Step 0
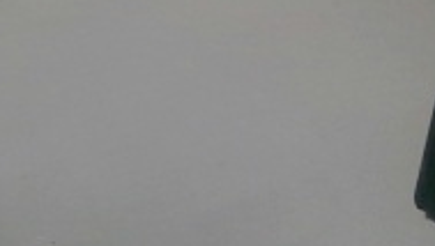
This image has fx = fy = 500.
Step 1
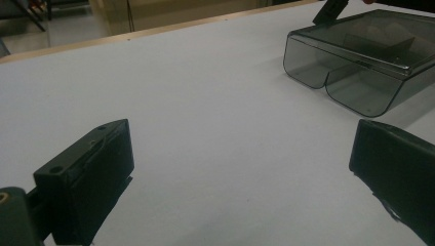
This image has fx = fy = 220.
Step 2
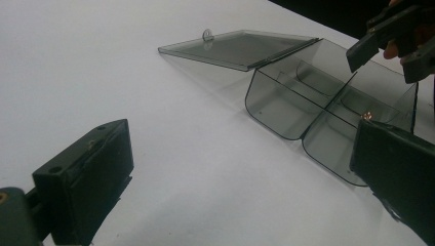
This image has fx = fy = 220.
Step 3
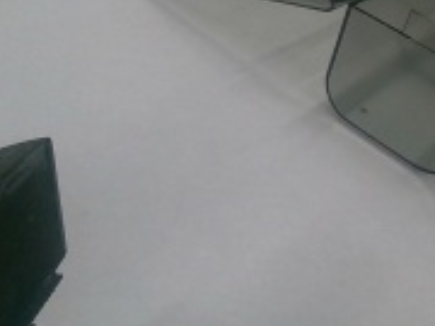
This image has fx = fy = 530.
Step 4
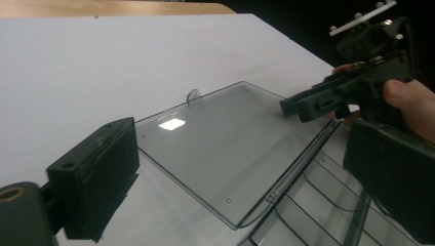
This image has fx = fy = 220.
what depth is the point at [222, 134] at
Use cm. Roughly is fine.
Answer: 23 centimetres.
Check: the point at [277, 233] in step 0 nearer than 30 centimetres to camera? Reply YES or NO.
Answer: YES.
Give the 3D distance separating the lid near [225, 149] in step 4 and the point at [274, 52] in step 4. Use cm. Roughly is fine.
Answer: 29 centimetres.
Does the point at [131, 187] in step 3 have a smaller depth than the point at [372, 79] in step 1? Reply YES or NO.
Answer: YES.
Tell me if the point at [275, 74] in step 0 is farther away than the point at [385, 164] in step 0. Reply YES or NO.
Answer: YES.
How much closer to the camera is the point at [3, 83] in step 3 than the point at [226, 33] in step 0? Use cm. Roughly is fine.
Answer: 8 centimetres.
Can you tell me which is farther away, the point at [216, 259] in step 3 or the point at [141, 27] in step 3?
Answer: The point at [141, 27] in step 3.
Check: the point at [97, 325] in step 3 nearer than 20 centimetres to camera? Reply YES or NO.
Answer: YES.
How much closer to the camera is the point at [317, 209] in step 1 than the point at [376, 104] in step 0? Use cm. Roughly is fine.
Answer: 10 centimetres.
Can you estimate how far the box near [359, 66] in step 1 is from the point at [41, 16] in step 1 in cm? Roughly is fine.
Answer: 327 centimetres.
